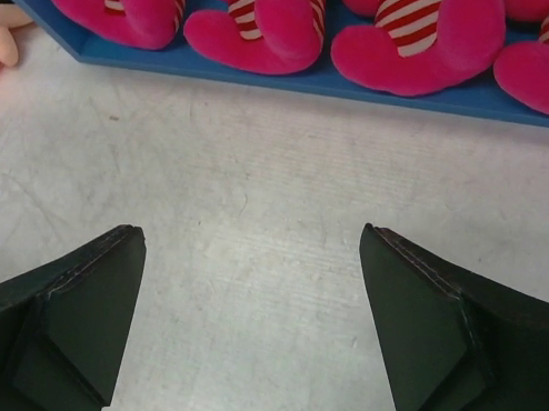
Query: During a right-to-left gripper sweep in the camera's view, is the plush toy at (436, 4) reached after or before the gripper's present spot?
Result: Before.
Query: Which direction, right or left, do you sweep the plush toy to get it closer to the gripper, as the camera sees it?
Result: Left.
